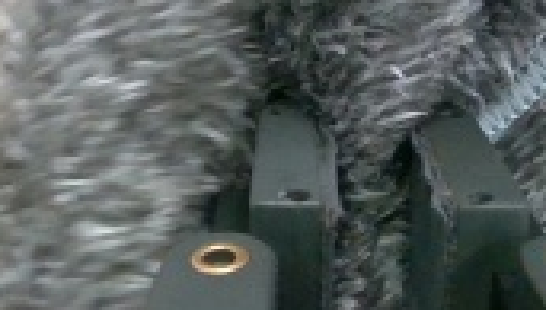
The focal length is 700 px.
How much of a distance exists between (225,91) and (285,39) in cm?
1.2

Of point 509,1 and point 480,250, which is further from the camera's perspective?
point 509,1

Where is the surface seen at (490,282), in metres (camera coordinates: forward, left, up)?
(0.082, -0.026, -0.015)

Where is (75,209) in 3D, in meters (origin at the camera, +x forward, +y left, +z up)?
(0.097, 0.027, -0.007)

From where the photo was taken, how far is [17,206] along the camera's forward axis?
9.7cm

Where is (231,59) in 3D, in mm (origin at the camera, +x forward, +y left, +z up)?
(101, 6, 14)

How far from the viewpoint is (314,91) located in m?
0.101

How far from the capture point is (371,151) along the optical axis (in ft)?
0.331

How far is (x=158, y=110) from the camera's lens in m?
0.099

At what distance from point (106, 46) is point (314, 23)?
28 millimetres

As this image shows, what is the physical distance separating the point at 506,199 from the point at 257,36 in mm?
43

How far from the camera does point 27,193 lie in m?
0.097

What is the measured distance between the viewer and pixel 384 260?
102 mm

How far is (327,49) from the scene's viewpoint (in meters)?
0.097

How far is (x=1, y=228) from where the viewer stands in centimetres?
9.7

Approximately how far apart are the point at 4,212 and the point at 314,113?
0.045 metres

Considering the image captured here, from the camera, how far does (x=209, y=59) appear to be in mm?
100

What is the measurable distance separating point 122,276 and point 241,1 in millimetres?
42

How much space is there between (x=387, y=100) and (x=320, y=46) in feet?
0.040
